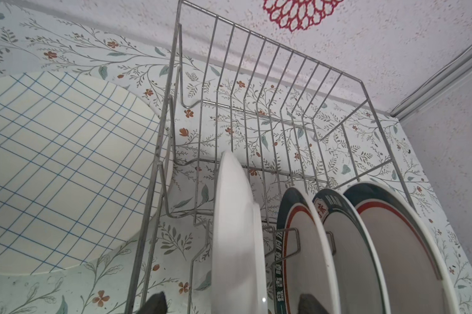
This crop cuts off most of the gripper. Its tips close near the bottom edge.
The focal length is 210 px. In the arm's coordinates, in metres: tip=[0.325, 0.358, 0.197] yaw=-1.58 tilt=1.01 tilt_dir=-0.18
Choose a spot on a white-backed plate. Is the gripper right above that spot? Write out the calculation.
White-backed plate: pixel (239, 292)
Where the gripper would land: (231, 306)
Gap right in the image: about 0.004 m
Gap up in the image: about 0.005 m
Image right, in the arm's axes = (cos(yaw), sin(yaw)) = (cos(-1.58), sin(-1.58)) = (-0.009, -1.000)
Image up, in the arm's axes = (-sin(yaw), cos(yaw)) = (1.000, -0.009)
Move = gap right * image right + gap up * image up = 0.004 * (-0.009, -1.000) + 0.005 * (1.000, -0.009) = (0.005, -0.004) m
Target = tip + move = (0.325, 0.358) + (0.005, -0.004) = (0.330, 0.354) m
Length of the move = sqrt(0.005^2 + (-0.004)^2) = 0.006 m
Lined up (within 0.02 m)? 0.006 < 0.02, so yes
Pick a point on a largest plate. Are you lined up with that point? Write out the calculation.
Largest plate: pixel (44, 141)
Where the gripper would land: (231, 306)
Gap right in the image: about -0.197 m
Gap up in the image: about 0.170 m
Image right, in the arm's axes = (cos(yaw), sin(yaw)) = (cos(-1.58), sin(-1.58)) = (-0.009, -1.000)
Image up, in the arm's axes = (-sin(yaw), cos(yaw)) = (1.000, -0.009)
Move = gap right * image right + gap up * image up = -0.197 * (-0.009, -1.000) + 0.170 * (1.000, -0.009) = (0.172, 0.195) m
Target = tip + move = (0.325, 0.358) + (0.172, 0.195) = (0.497, 0.553) m
Length of the move = sqrt(0.172^2 + 0.195^2) = 0.260 m
Lined up (within 0.02 m)? 0.260 >= 0.02, so no
